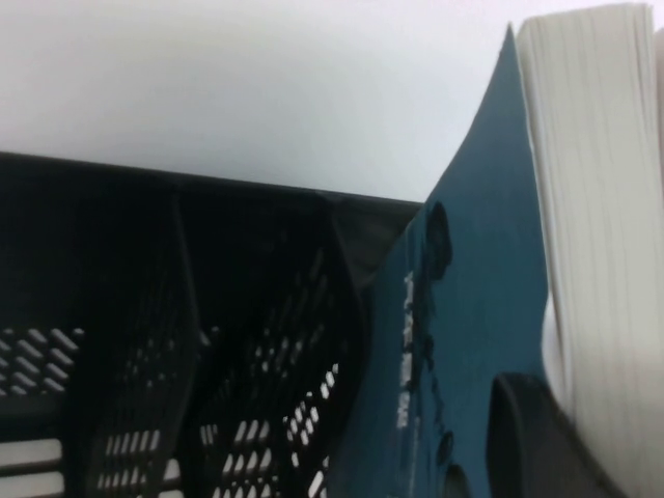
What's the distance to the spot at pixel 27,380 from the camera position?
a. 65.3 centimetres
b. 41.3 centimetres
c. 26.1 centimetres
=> b
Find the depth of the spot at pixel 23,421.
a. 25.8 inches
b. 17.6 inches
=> b
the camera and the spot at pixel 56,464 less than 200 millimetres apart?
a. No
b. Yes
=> a
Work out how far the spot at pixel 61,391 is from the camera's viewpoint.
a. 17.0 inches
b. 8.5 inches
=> a
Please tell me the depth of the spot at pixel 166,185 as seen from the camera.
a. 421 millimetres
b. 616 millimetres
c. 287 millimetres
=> c
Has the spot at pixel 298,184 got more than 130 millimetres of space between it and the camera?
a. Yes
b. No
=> a
